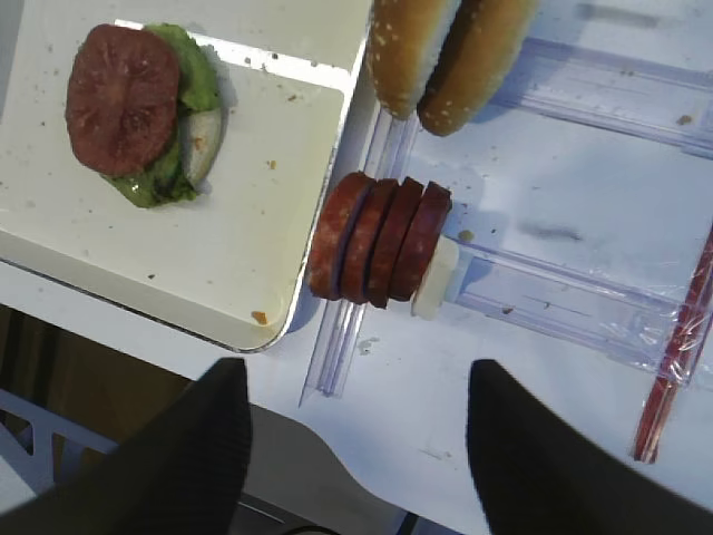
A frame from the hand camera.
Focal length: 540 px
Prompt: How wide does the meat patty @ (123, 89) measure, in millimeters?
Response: Approximately 62 mm.

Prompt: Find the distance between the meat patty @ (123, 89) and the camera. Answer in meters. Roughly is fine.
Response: Approximately 0.30 m.

